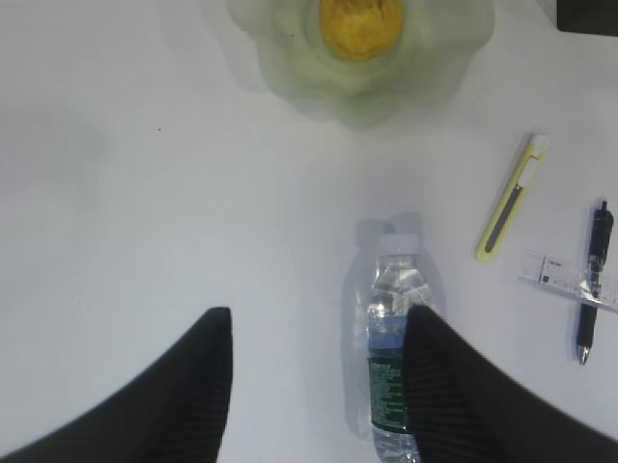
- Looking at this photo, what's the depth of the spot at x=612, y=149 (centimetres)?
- Looks like 45 centimetres.
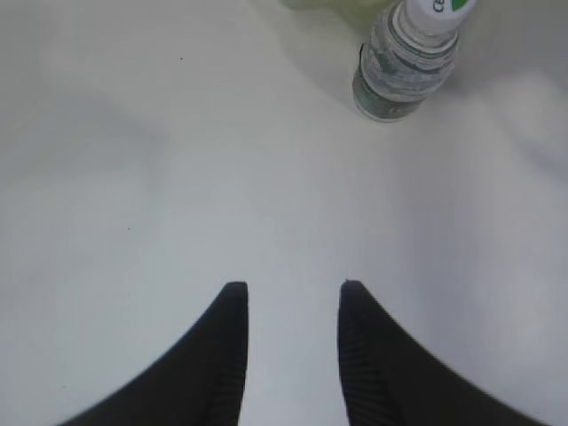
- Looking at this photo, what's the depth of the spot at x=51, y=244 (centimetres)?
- Looks like 41 centimetres.
